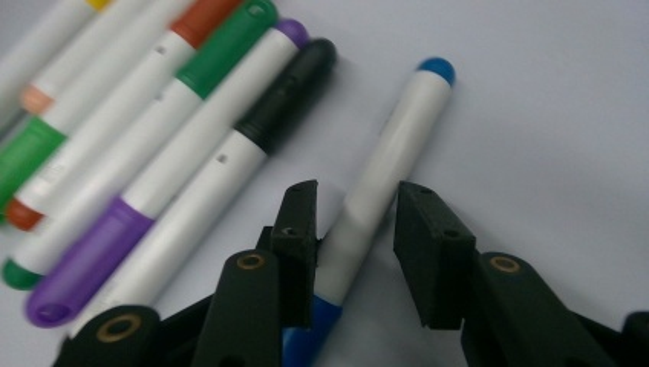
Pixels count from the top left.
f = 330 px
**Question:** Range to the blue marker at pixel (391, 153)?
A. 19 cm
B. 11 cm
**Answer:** B

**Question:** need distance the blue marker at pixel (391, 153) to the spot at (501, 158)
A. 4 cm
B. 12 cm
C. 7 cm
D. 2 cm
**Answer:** A

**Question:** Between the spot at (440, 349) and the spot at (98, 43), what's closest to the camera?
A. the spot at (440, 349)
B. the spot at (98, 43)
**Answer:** A

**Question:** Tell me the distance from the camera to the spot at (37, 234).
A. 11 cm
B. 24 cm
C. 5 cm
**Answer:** A

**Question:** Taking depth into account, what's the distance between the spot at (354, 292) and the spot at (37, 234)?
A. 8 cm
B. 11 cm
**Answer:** B

